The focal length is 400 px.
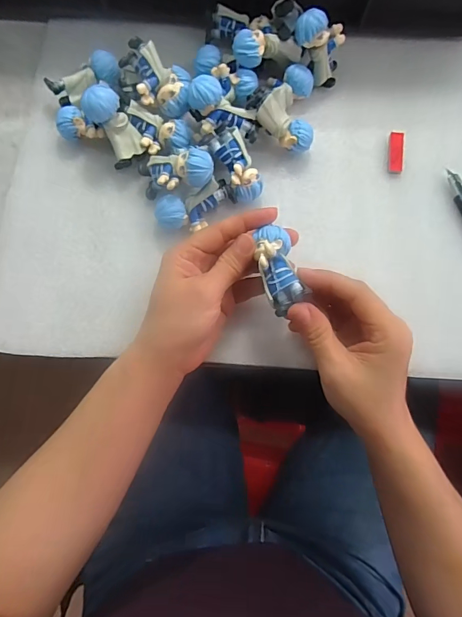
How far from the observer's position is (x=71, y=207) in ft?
1.108

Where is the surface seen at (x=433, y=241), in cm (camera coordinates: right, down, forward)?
(16.8, -5.6, 32.8)

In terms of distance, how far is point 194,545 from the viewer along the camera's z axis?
0.433m

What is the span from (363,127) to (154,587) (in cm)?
48.0

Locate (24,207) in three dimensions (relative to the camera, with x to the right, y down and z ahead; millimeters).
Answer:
(-171, -84, 338)

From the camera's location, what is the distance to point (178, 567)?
0.425 meters

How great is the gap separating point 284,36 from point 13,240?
11.01 inches

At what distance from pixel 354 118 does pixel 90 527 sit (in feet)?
1.266

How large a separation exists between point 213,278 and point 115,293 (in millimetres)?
98

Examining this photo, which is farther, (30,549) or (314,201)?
(314,201)

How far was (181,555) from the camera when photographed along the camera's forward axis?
1.406 ft

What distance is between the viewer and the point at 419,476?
269mm

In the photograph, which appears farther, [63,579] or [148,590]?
[148,590]

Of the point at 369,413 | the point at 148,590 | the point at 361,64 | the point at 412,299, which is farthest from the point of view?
the point at 148,590

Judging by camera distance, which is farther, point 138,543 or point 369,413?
point 138,543

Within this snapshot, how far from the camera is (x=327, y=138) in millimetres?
351

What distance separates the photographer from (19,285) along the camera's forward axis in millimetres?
325

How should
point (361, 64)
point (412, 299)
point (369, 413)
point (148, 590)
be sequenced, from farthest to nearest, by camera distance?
point (148, 590) > point (361, 64) > point (412, 299) > point (369, 413)

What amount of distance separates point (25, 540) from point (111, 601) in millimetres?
197

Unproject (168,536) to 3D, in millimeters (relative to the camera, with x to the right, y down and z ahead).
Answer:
(-64, 232, 433)

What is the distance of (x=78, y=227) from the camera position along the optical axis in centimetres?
33.5

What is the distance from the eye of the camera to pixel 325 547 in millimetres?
438

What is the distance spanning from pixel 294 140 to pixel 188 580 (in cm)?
43.0
